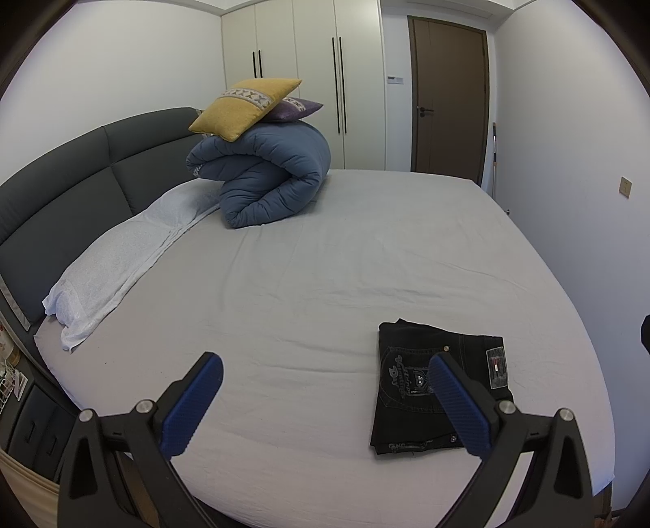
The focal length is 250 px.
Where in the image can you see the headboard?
[61,195]

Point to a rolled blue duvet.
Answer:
(272, 179)

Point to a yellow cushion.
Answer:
(244, 108)

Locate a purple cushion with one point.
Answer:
(297, 108)

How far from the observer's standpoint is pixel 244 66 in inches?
88.81

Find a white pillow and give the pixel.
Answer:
(122, 260)

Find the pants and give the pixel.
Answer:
(410, 390)

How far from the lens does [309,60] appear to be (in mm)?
2102
